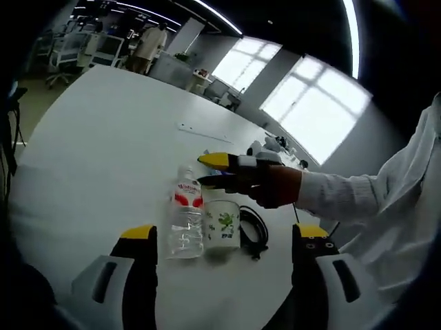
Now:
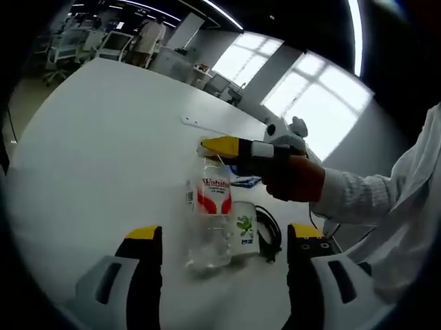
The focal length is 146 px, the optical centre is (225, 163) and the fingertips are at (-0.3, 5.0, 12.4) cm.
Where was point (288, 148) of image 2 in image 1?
[266, 160]
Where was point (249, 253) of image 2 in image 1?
[229, 247]
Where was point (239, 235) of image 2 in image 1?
[220, 230]
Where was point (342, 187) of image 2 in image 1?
[321, 187]
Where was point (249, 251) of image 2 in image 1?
[229, 245]
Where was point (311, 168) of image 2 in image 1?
[287, 174]
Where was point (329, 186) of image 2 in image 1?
[309, 186]
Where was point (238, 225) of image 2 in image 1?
[219, 220]
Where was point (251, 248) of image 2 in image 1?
[231, 242]
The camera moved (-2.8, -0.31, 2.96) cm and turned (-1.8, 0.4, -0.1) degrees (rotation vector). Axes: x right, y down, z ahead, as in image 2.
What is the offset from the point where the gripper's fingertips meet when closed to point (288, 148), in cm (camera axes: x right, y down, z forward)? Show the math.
In image 1: (266, 160)
Lens distortion: too large to triangulate
Estimated depth ≈ 21.2 cm
Right of the camera ≈ 9.9 cm
Down from the camera ≈ -2.4 cm
From the fingertips = (right, down, depth) − fingertips = (9.9, -2.4, 21.2) − (-0.3, 5.0, 12.4) = (10.2, -7.4, 8.8) cm
Between the fingers? no
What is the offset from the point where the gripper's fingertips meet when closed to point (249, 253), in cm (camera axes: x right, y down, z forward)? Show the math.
In image 1: (229, 247)
Lens distortion: too large to triangulate
Estimated depth ≈ 16.7 cm
Right of the camera ≈ 3.3 cm
Down from the camera ≈ 12.1 cm
From the fingertips = (right, down, depth) − fingertips = (3.3, 12.1, 16.7) − (-0.3, 5.0, 12.4) = (3.6, 7.1, 4.3) cm
Between the fingers? no
